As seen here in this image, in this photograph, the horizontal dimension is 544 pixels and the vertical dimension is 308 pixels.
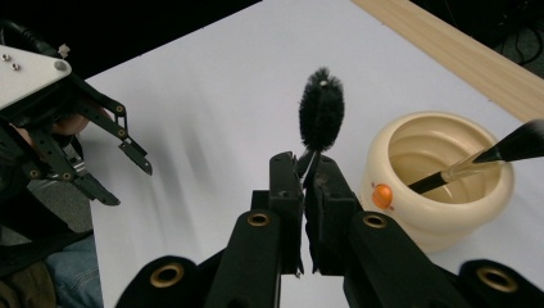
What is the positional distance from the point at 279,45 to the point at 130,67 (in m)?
0.268

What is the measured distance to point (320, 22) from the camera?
46.2 cm

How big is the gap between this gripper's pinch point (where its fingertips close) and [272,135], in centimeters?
25.0

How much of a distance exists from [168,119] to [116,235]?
17.1 centimetres

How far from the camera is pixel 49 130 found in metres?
0.229

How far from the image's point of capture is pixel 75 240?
0.483 meters

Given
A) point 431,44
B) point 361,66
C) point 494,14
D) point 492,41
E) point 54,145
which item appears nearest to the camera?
point 54,145

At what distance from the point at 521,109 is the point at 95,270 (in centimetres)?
61.9

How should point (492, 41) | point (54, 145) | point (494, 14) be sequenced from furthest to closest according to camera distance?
1. point (492, 41)
2. point (494, 14)
3. point (54, 145)

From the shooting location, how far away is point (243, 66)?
440 millimetres

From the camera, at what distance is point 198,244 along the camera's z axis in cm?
30.3

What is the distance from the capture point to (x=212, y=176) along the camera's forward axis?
345 millimetres

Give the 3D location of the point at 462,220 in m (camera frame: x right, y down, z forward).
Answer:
(0.131, 0.045, 0.189)

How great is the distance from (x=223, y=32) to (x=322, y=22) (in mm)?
173

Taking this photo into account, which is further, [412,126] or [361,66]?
[361,66]

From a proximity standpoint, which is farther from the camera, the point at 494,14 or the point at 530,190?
the point at 494,14

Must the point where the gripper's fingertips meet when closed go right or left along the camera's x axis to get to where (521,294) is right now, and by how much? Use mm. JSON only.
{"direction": "right", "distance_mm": 37}

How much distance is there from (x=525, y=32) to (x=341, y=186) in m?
1.687

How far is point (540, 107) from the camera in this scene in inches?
13.52

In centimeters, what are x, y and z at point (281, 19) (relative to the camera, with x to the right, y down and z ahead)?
(1.9, -23.6, 48.5)

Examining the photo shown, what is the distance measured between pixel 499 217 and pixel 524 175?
5.8cm

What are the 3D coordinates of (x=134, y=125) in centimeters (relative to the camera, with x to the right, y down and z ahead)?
(-20.6, -4.5, 41.7)

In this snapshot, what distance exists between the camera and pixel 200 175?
34.9cm

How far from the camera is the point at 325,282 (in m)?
0.261

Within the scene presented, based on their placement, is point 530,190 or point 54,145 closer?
point 54,145

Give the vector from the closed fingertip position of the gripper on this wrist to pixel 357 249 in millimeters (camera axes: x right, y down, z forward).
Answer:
(12, 14, -46)

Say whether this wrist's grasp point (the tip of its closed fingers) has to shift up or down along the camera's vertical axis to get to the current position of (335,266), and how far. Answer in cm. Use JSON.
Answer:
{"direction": "down", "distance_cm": 2.3}
